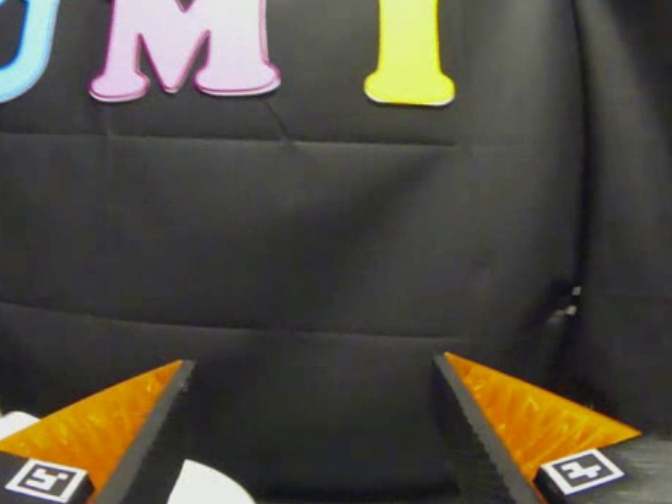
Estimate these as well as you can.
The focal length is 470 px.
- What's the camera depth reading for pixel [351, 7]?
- 757mm.
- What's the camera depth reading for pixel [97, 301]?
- 800mm.
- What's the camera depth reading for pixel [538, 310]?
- 863mm.
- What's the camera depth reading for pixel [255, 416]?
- 843mm.
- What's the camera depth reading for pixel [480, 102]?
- 793mm.
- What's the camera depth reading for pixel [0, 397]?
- 814mm.
